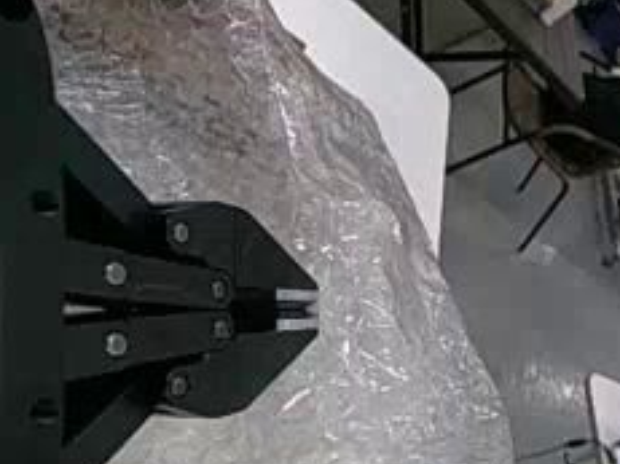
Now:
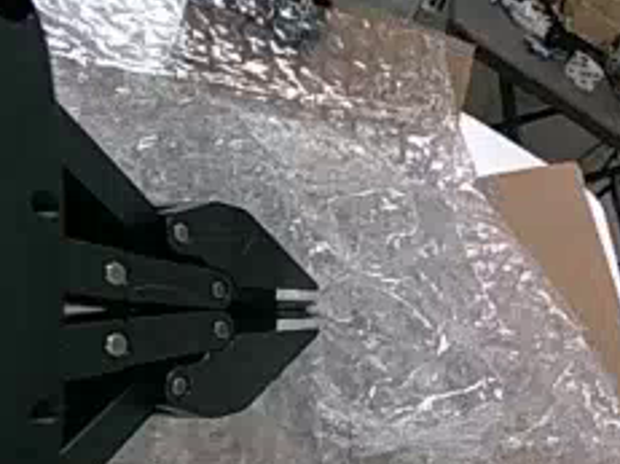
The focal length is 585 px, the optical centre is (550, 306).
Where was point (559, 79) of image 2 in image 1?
out of view
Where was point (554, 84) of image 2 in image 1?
out of view
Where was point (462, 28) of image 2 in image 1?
out of view
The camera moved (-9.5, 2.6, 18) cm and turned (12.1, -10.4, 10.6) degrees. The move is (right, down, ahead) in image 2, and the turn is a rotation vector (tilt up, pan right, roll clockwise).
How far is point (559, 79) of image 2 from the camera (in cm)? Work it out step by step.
Same point in image 1: out of view, so can't triangulate
Depth by eye ≈ 134.6 cm
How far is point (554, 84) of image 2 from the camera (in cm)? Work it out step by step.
Same point in image 1: out of view, so can't triangulate
Depth by eye ≈ 129.1 cm
